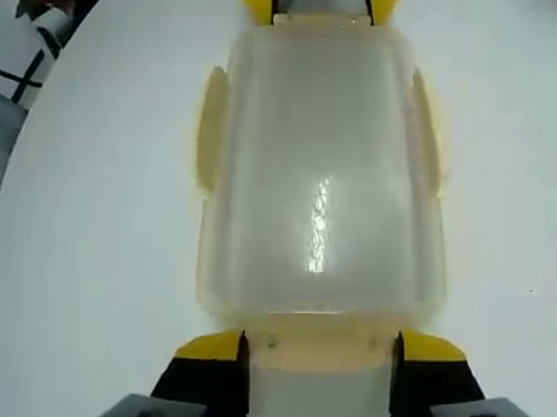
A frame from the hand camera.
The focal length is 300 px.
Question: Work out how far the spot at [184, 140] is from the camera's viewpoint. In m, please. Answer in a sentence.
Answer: Relative to the camera, the spot at [184, 140] sits at a depth of 0.162m.

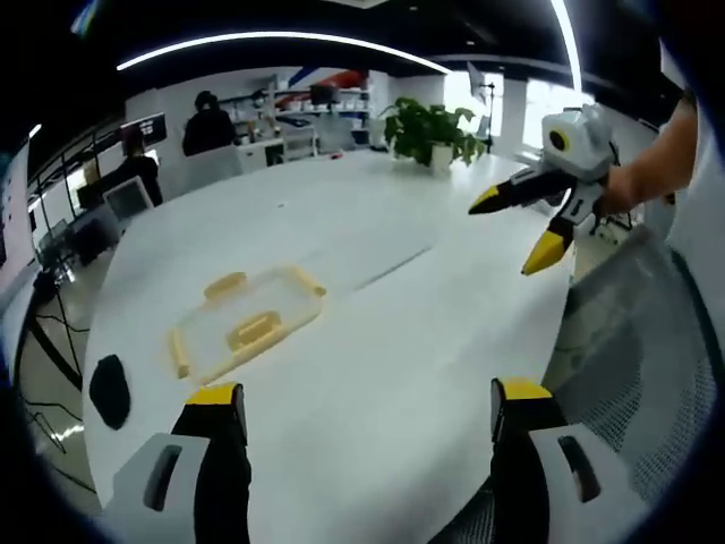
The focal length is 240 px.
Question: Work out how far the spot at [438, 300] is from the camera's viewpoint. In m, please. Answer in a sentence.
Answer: Relative to the camera, the spot at [438, 300] sits at a depth of 0.280m.

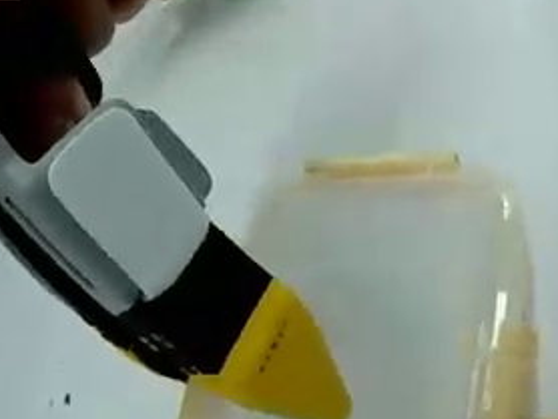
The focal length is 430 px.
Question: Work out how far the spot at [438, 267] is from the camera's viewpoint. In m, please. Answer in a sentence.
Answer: Relative to the camera, the spot at [438, 267] sits at a depth of 0.196m.

